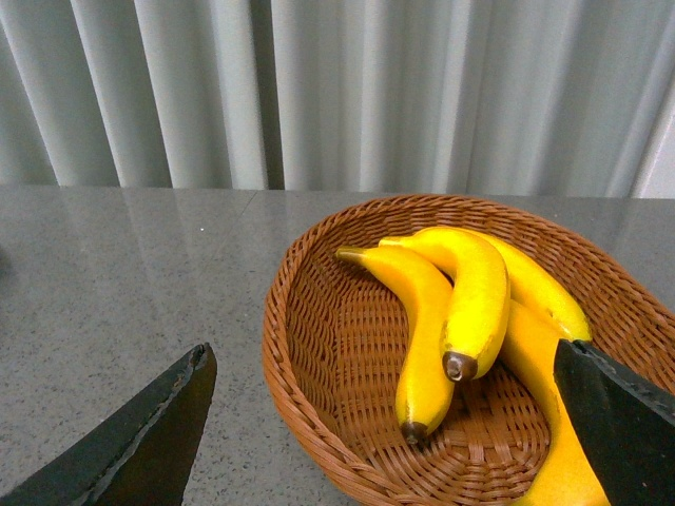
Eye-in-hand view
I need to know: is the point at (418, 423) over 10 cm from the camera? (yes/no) yes
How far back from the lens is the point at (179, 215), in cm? roughly 56.0 cm
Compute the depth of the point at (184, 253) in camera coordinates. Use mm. roughly 466 mm
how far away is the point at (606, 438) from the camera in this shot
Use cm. roughly 8.3 cm
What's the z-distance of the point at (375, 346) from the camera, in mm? roughly 327 mm
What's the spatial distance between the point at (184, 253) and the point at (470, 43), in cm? roughly 44.7 cm
